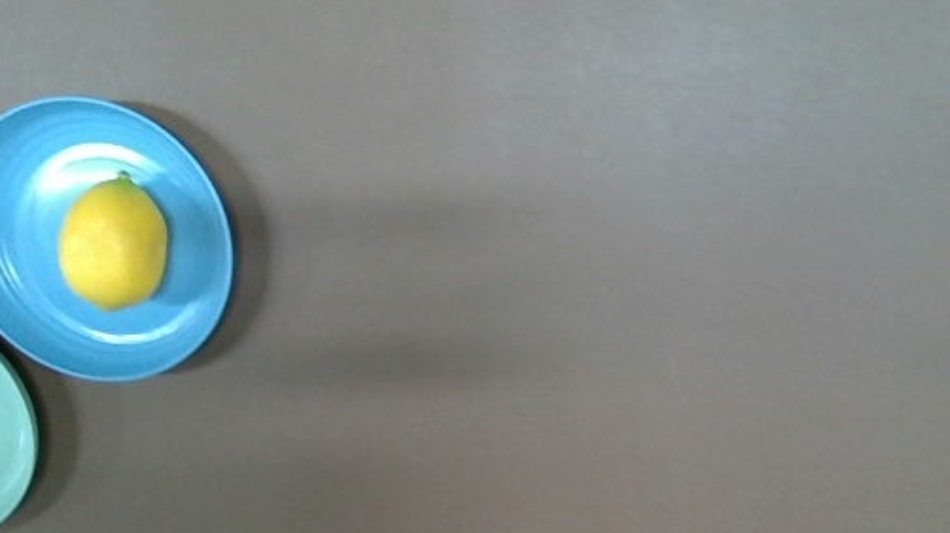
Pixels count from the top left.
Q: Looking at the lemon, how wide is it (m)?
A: About 0.076 m
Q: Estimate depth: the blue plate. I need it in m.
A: About 0.517 m
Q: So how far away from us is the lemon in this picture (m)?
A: About 0.464 m
